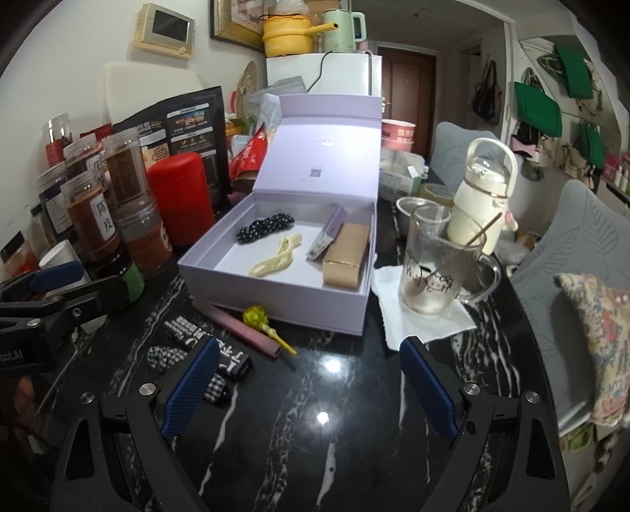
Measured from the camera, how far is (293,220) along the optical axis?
1.362 feet

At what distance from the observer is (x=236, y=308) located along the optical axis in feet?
0.903

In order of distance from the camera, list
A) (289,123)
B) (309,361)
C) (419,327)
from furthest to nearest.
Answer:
(289,123) > (419,327) > (309,361)

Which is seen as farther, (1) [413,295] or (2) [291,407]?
(1) [413,295]

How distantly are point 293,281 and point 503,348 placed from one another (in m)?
0.285

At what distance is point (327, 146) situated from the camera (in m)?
0.422

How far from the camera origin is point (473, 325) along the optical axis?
243 millimetres

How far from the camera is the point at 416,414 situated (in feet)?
0.572

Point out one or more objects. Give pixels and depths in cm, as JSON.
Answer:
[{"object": "yellow lollipop", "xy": [258, 317], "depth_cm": 24.4}, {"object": "open lilac box", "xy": [275, 303], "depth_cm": 25.0}, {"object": "red canister", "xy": [181, 199], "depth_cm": 33.7}, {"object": "white bottle", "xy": [480, 196], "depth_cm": 28.2}, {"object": "gold carton", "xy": [347, 259], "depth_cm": 28.1}, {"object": "checked scrunchie", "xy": [165, 356], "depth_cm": 19.3}]

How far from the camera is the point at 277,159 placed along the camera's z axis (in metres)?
0.431

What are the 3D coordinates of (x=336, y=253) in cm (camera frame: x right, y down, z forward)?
(3.3, -1.9, 29.2)

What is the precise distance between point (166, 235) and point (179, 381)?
338 mm

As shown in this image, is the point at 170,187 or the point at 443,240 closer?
the point at 443,240

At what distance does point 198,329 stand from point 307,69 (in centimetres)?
106.6

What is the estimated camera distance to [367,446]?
15.7cm

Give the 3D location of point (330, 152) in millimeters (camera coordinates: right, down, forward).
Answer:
(38, -217, 416)

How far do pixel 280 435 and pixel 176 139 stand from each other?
494 millimetres

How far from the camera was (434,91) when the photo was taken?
8.179 feet
